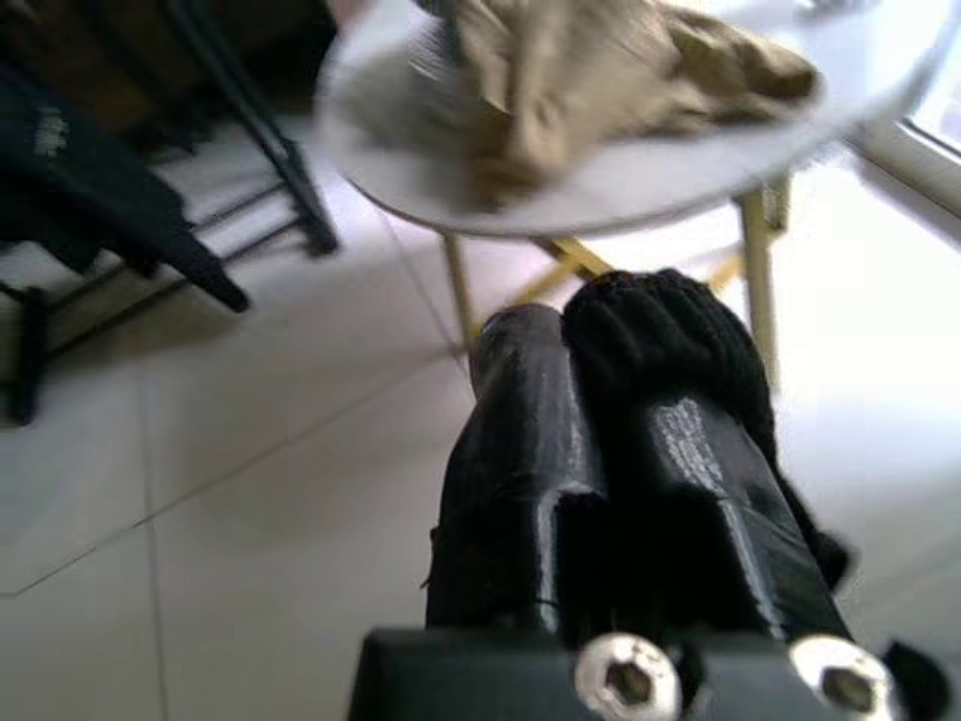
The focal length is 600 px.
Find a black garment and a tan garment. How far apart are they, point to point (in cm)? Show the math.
Black garment: pixel (81, 196), depth ≈ 91.9 cm
Tan garment: pixel (572, 74), depth ≈ 42.5 cm
Difference in the image plane ≈ 67.8 cm
Depth difference = 91.9 - 42.5 = 49.4 cm
Total distance = √(difference in the image plane² + depth difference²) = √(67.8² + 49.4²) = 83.9 cm
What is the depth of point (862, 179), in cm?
100.7
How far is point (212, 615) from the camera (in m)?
0.883
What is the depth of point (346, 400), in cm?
101.5
